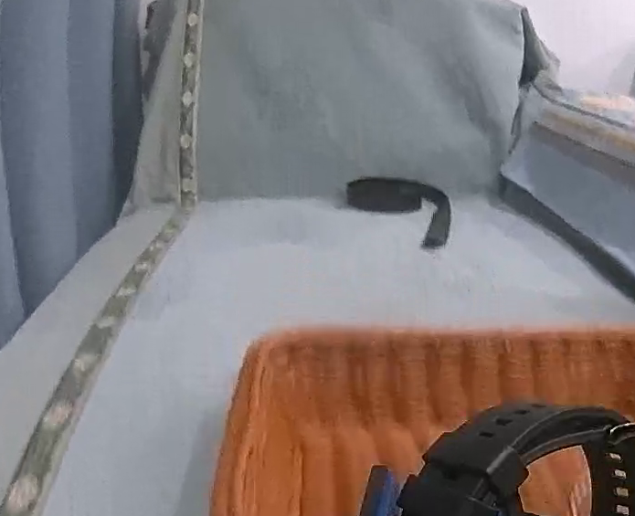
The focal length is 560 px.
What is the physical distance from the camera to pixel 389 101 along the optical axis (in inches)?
43.22

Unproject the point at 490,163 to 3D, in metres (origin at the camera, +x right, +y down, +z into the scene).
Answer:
(0.346, -0.199, 1.107)

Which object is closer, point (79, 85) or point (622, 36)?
point (79, 85)

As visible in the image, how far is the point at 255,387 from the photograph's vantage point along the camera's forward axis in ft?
0.971

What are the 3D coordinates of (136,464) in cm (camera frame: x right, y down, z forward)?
(-12.3, 12.7, 33.5)

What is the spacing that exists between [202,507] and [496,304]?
38.6 centimetres

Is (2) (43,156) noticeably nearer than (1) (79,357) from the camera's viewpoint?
No

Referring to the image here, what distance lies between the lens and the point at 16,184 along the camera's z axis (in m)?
0.698

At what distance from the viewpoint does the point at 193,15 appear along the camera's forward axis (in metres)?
1.076

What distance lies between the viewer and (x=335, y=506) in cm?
27.5

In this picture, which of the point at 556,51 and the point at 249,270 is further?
the point at 556,51

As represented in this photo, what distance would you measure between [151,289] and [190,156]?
51.3 cm

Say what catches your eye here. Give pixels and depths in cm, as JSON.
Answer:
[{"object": "black watch", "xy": [536, 441], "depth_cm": 9.7}]

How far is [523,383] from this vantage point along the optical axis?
13.53 inches

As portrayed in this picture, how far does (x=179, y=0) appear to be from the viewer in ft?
3.527

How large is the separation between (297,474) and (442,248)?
0.497m

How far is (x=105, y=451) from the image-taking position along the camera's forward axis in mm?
349

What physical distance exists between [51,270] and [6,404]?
404 mm
